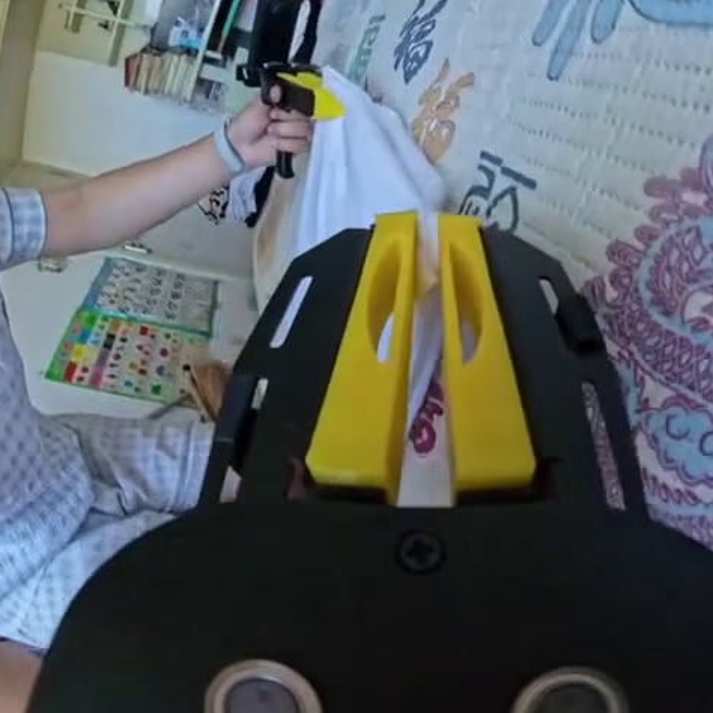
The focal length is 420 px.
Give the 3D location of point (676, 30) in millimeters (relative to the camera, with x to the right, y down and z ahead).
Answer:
(117, -113, 92)

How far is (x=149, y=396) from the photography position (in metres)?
1.93

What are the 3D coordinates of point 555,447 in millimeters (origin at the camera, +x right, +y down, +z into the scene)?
(31, 16, 65)

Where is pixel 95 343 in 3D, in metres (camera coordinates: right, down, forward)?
(-1.324, 0.011, 1.992)

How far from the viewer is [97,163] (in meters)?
2.76

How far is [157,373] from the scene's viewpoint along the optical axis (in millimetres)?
2032

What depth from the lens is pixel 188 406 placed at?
197.4cm

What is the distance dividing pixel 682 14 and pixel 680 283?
104mm

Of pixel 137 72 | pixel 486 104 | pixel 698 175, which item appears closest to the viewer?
pixel 698 175

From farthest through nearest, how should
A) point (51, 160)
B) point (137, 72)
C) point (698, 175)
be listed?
point (51, 160) > point (137, 72) > point (698, 175)

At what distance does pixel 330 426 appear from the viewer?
2.89 inches

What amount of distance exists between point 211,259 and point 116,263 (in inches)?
25.81

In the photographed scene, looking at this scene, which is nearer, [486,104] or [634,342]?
[634,342]

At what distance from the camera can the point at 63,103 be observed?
2.40 meters

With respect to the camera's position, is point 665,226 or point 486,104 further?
point 486,104

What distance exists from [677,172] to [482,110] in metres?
0.14

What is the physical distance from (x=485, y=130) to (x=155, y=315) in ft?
7.93

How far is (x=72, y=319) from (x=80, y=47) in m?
2.02

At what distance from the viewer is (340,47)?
553 mm

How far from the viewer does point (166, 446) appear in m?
0.72

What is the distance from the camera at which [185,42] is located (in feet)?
7.09

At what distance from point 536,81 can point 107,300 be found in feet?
8.35

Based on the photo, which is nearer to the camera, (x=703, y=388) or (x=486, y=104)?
(x=703, y=388)
